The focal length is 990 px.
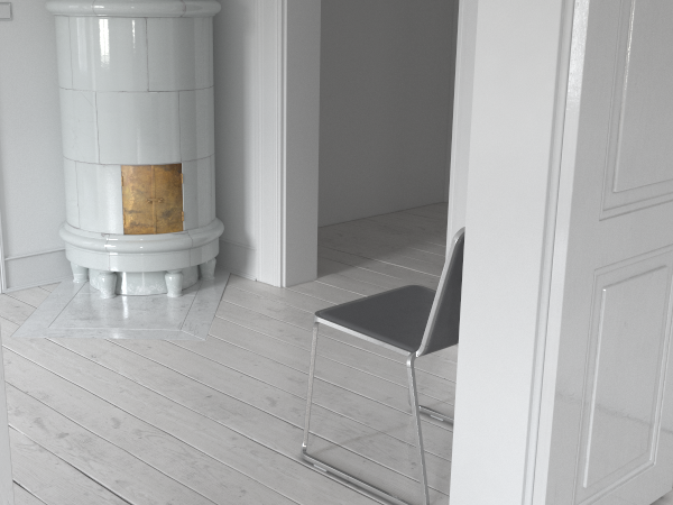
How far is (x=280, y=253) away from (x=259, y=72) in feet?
2.79

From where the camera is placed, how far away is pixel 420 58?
6423mm

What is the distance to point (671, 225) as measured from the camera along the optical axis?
8.19ft

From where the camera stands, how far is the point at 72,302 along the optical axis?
4484mm

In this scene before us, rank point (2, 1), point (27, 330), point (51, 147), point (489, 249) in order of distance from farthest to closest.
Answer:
point (51, 147) → point (2, 1) → point (27, 330) → point (489, 249)

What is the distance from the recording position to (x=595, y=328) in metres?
2.34

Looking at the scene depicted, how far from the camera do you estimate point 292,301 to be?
4.58 metres

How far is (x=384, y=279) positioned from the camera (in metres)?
4.96

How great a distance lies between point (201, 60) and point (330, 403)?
1806 millimetres

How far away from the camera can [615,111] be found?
2.21m

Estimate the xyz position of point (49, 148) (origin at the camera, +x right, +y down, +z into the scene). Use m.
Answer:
(-1.35, -0.49, 4.67)

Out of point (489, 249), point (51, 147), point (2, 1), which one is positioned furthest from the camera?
point (51, 147)

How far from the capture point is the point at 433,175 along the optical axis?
675 cm

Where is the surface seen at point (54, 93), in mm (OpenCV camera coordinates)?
(-1315, -739, 4631)

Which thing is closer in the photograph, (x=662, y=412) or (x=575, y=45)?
(x=575, y=45)

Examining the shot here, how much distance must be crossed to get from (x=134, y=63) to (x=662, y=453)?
269 centimetres

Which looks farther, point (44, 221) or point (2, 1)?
point (44, 221)

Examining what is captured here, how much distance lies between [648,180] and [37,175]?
3131 millimetres

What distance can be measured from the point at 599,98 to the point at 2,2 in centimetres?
311

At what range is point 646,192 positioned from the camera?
239cm

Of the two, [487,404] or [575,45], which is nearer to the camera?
[575,45]

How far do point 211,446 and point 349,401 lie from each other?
580mm

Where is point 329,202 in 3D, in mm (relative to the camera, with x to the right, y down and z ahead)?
(-45, -303, 6078)
